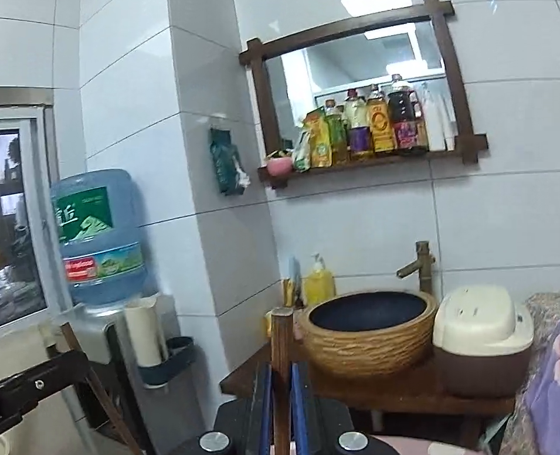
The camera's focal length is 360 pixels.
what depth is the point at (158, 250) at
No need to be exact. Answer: Looks like 1076 mm.
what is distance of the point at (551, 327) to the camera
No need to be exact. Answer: 682 mm or so.
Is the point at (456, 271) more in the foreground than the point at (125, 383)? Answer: no
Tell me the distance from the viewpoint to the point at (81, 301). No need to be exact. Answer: It's 946 mm away.
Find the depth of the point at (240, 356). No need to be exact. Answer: 1070 mm.
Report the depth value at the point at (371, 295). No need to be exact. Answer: About 1102 mm from the camera.
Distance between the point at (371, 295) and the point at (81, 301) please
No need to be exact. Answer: 899 mm or so.
